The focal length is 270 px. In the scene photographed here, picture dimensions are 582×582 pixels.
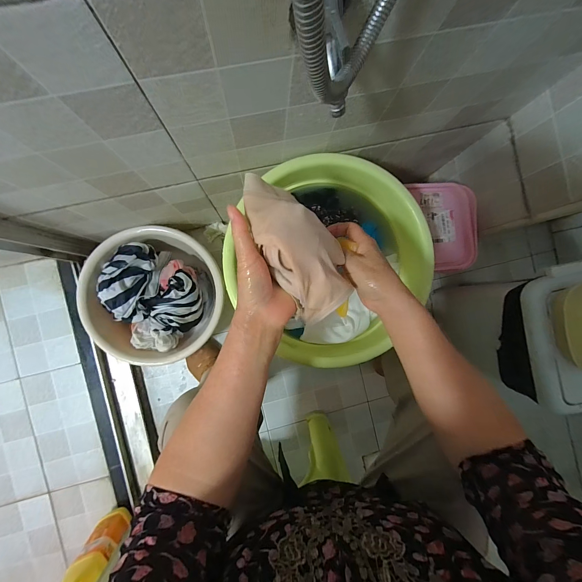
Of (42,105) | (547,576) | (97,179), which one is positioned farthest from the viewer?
(97,179)

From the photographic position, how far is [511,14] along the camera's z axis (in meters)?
0.28

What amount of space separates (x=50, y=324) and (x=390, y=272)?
0.82 m

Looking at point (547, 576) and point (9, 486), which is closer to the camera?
point (547, 576)

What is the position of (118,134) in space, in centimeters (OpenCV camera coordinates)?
(-20.1, -18.2, 32.0)

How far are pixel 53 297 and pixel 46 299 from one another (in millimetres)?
18

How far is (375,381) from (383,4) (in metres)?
0.79

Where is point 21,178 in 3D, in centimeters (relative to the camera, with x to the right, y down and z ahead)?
(-35.7, -14.9, 36.4)

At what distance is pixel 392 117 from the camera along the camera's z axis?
421mm

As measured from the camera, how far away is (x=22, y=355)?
2.268ft

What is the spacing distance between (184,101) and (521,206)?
620 mm

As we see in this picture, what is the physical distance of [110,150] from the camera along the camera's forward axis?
1.124 feet

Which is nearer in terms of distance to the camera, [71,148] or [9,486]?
[71,148]

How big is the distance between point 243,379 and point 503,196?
2.095 ft

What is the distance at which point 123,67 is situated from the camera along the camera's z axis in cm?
23.9

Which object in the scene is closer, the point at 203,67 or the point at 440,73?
the point at 203,67

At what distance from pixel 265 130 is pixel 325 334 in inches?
13.75

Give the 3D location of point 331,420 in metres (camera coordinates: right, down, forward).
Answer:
(0.118, 0.371, 0.787)

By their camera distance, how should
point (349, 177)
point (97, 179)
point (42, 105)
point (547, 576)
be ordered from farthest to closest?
1. point (349, 177)
2. point (97, 179)
3. point (42, 105)
4. point (547, 576)

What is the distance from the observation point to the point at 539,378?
49.7cm

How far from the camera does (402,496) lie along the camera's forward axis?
40.2cm

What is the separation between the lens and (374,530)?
259 mm

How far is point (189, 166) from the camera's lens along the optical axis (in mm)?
426
